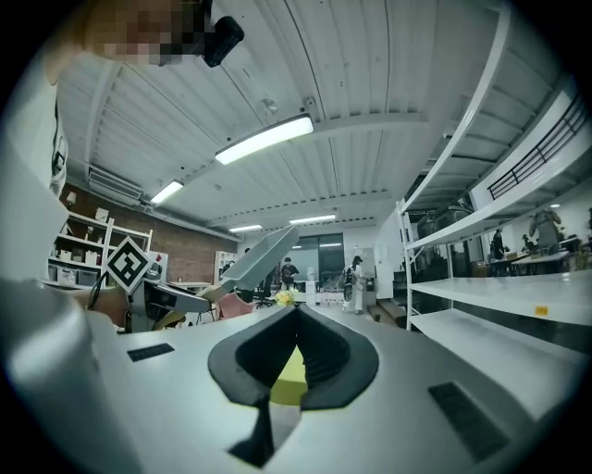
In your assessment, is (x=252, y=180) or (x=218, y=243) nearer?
(x=252, y=180)

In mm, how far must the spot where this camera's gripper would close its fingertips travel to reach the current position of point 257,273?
152

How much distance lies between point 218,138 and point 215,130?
0.13 m

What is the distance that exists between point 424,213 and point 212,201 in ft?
22.77

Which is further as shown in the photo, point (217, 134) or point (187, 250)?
point (187, 250)

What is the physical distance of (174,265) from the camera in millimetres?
3363

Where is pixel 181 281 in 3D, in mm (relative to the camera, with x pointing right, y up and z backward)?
(-3540, -1366, -3516)

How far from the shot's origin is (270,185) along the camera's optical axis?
2.72 meters

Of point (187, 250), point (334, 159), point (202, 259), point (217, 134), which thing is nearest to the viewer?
point (217, 134)

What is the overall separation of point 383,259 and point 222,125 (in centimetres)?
492.0

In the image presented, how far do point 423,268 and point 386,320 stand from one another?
2.64 metres

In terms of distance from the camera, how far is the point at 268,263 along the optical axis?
262 mm

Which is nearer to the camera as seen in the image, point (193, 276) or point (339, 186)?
point (339, 186)

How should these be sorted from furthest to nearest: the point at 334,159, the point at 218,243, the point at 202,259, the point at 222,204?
1. the point at 218,243
2. the point at 202,259
3. the point at 222,204
4. the point at 334,159

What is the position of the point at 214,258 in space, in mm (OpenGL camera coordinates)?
(-3068, -787, -4762)

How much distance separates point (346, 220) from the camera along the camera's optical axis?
15.560 ft

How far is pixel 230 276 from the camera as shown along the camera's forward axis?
0.35 m

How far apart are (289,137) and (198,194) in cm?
270.8

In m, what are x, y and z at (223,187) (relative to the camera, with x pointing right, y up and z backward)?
(-1.538, 1.053, -2.665)

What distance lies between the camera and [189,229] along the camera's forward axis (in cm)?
391.9

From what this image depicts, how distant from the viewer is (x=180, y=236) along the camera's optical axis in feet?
11.95

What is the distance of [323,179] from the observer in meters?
2.52

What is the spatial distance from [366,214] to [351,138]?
9.970 feet

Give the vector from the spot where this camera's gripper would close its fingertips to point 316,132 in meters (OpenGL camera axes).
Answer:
(0.231, 1.219, -1.238)

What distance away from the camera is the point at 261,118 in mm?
1331

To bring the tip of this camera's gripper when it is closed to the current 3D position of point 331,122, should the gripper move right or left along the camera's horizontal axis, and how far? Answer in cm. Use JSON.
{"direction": "right", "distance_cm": 40.7}

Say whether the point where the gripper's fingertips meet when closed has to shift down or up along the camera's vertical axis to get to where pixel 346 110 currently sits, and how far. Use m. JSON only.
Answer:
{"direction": "up", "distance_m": 1.474}
